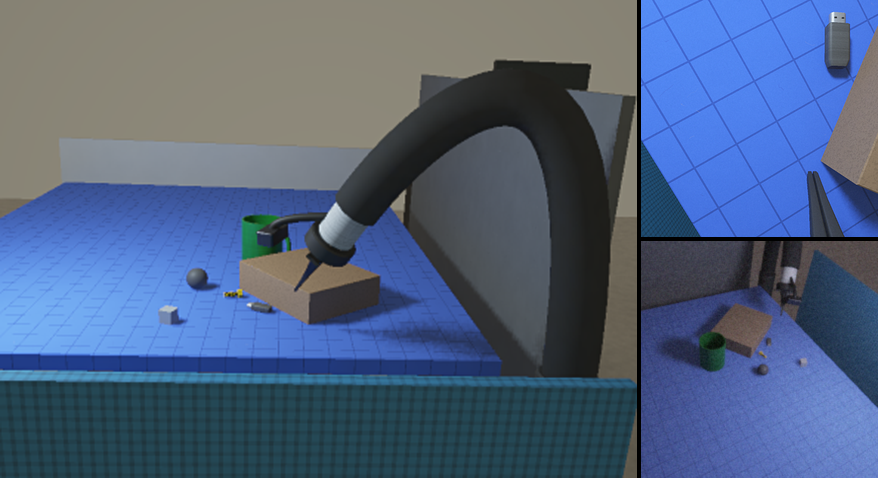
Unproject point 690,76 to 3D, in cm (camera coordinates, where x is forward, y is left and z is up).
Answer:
(15.7, 5.8, 3.6)

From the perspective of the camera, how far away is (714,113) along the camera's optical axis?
158mm

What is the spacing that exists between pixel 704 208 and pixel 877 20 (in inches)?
9.14

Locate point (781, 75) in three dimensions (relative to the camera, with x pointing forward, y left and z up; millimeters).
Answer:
(159, -20, 38)

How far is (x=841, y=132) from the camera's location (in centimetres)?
14.3

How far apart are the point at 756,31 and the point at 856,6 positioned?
96 mm

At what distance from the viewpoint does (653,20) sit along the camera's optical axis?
0.16 metres

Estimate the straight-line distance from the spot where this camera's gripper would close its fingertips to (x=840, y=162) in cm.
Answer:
5.2

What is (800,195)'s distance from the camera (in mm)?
160

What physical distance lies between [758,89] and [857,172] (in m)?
0.10

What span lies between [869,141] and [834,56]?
0.258 ft

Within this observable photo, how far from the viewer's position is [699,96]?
0.16 m

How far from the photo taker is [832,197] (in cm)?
16.1

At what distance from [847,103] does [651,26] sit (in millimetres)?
178

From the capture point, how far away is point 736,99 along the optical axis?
0.16 metres

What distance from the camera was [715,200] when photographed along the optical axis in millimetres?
158

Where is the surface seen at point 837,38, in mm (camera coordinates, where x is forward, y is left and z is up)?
(147, -66, 68)

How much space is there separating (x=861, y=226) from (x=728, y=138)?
0.490 ft

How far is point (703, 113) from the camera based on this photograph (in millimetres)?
157
